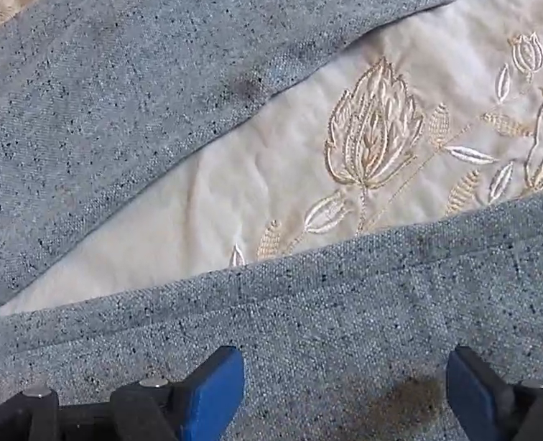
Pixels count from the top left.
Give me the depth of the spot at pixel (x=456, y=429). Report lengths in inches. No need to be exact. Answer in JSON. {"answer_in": 6}
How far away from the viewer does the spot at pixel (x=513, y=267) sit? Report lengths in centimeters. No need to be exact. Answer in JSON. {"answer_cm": 17}
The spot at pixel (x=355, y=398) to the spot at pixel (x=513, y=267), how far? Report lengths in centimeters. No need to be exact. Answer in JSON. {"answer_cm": 7}
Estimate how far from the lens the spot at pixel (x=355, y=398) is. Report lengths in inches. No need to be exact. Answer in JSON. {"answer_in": 7}
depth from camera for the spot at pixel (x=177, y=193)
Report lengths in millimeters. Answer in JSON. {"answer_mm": 231}
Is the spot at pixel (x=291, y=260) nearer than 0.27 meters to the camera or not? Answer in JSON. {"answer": true}
